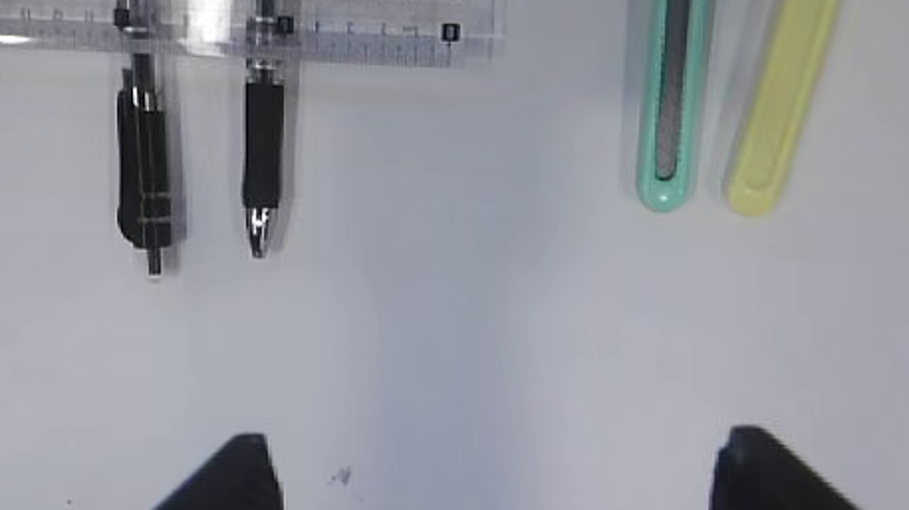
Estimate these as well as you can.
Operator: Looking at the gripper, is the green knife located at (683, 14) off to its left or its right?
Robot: right
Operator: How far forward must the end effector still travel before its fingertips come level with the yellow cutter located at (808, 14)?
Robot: 181mm
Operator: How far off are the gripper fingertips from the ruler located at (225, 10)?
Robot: 220mm
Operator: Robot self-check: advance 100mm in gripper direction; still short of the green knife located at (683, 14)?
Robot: yes
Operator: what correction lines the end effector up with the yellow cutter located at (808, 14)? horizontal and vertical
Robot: right 95mm, up 20mm
